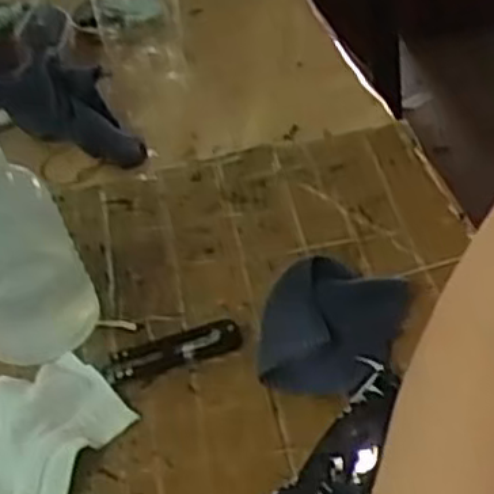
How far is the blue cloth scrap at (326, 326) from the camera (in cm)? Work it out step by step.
Endpoints: (261, 322), (405, 322)
Physical size ≈ 7.6 cm
Apparent size = 405 − 261 = 144 px
Focal length ≈ 880 px
Depth = focal length × physical size ÷ apparent size = 880 × 7.6 ÷ 144 = 46.4 cm
